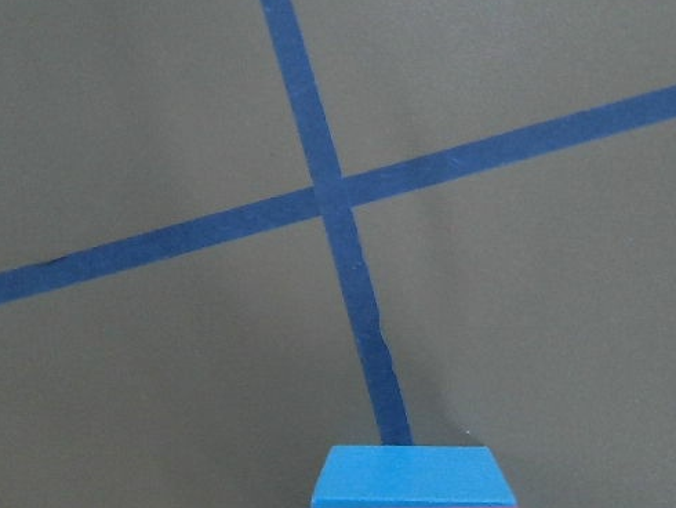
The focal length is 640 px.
camera depth of point (x=530, y=334) (mm) ... 203
real distance point (x=32, y=111) to point (x=530, y=334) (mm) ... 181
depth of point (x=260, y=102) (mm) ... 213
estimated depth of point (x=32, y=111) (mm) ... 220
